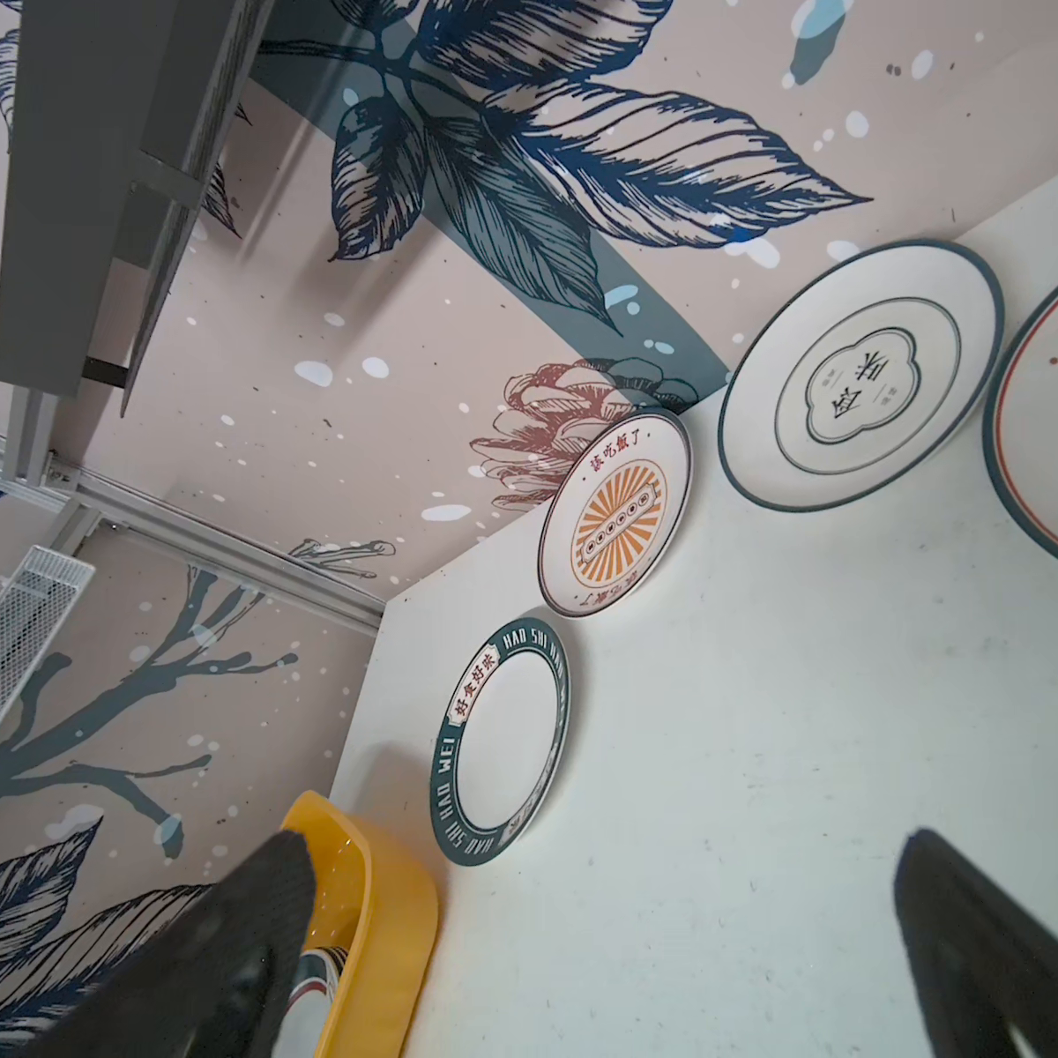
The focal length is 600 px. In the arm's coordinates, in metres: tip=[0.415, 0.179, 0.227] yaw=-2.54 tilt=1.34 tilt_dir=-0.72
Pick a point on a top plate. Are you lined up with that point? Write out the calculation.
Top plate: at (863, 372)
Spot straight below the gripper: (1048, 995)
Error right in the image ≈ 0.040 m, ignoring height (the point only appears left of the landing spot because of the viewpoint)
Error up in the image ≈ 0.286 m
Image right, in the arm's axes = (cos(yaw), sin(yaw)) = (cos(-2.54), sin(-2.54)) = (-0.824, -0.566)
Image up, in the arm's axes = (-sin(yaw), cos(yaw)) = (0.566, -0.824)
Move = error right × image right + error up × image up = 0.040 × (-0.824, -0.566) + 0.286 × (0.566, -0.824) = (0.129, -0.258) m
Target = tip + move = (0.415, 0.179) + (0.129, -0.258) = (0.544, -0.079) m
Distance to move = √(0.129² + (-0.258)²) = 0.288 m
Lined up (within 0.02 m)? 0.288 ≥ 0.02, so no
